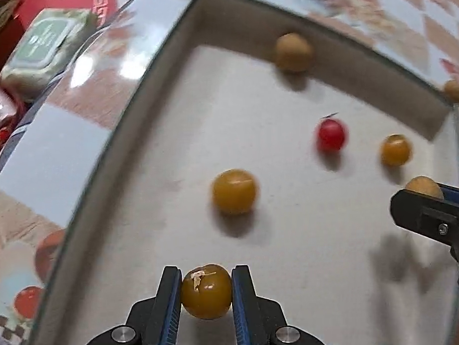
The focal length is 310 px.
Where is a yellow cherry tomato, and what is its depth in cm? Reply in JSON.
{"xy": [206, 293], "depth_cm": 11.2}
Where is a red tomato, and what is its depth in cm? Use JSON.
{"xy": [331, 134], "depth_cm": 16.5}
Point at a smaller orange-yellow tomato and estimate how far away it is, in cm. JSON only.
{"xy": [396, 149], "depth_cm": 16.9}
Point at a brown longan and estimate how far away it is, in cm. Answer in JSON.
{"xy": [293, 52], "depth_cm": 17.7}
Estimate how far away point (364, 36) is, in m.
0.223
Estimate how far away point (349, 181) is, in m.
0.175
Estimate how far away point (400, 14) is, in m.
0.246
